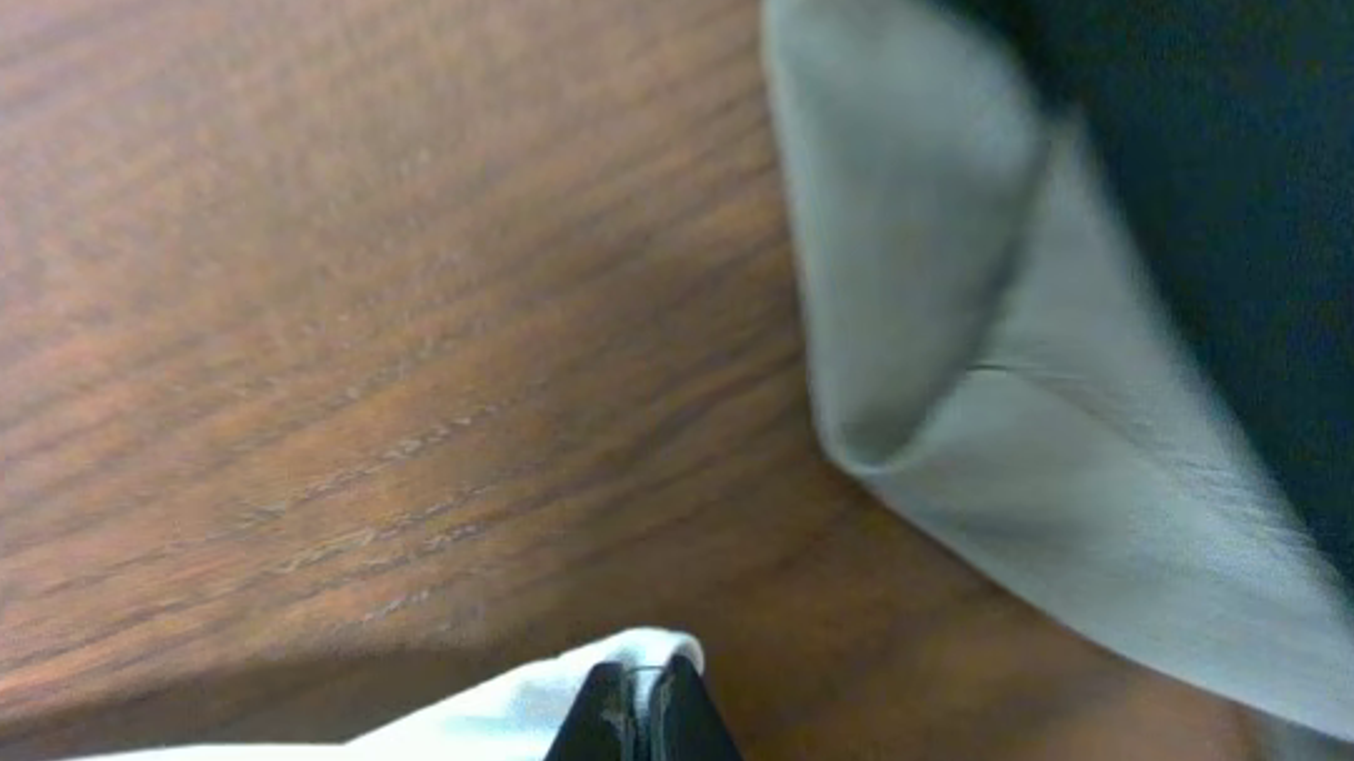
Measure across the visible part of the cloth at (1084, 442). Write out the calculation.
Real size ≈ 3.6 cm
Endpoints: (934, 532), (1202, 372)
Size in the image = √((1202 - 934)² + (532 - 372)²) = 312 px
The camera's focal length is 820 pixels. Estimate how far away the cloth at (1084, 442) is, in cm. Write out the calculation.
Distance from the camera = focal length × real size / size in the image = 820 × 3.6 / 312 = 9.5 cm
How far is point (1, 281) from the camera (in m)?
0.143
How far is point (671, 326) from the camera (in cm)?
12.0
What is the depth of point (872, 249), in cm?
11.1
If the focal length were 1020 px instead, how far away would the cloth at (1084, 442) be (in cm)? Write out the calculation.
Distance from the camera = focal length × real size / size in the image = 1020 × 3.6 / 312 = 11.8 cm
